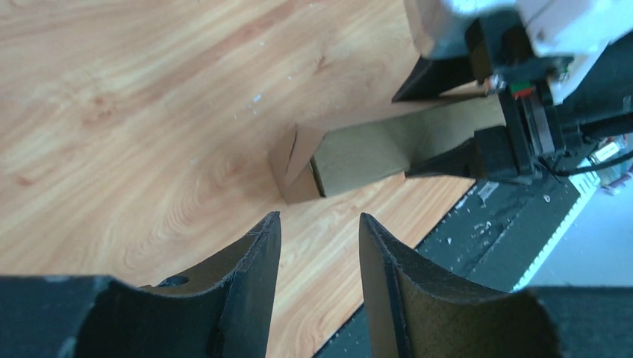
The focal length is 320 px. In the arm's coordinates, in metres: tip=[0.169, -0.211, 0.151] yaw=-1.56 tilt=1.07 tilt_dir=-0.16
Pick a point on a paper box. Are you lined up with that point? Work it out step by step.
Paper box: pixel (358, 156)
Spot straight below the gripper: (272, 224)
Offset right in the picture ≈ 0.038 m
Offset up in the picture ≈ 0.043 m
Picture right, in the arm's axes = (cos(yaw), sin(yaw)) = (cos(-1.56), sin(-1.56)) = (0.011, -1.000)
Picture up, in the arm's axes = (-sin(yaw), cos(yaw)) = (1.000, 0.011)
Move = offset right * picture right + offset up * picture up = 0.038 * (0.011, -1.000) + 0.043 * (1.000, 0.011) = (0.043, -0.038) m
Target = tip + move = (0.169, -0.211) + (0.043, -0.038) = (0.212, -0.249) m
Length of the move = sqrt(0.043^2 + (-0.038)^2) = 0.057 m
Lined up (within 0.02 m)? 0.057 >= 0.02, so no
